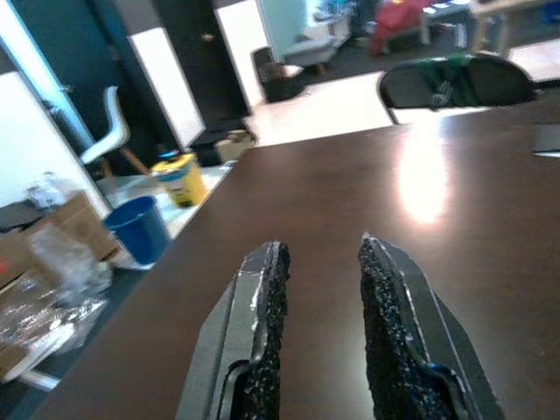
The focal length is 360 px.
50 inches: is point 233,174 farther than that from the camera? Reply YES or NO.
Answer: NO
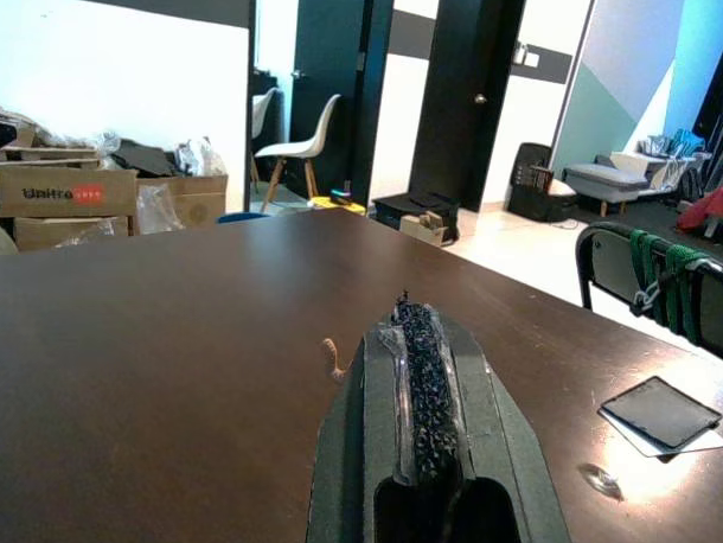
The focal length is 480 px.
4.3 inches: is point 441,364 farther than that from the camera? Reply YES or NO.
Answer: NO
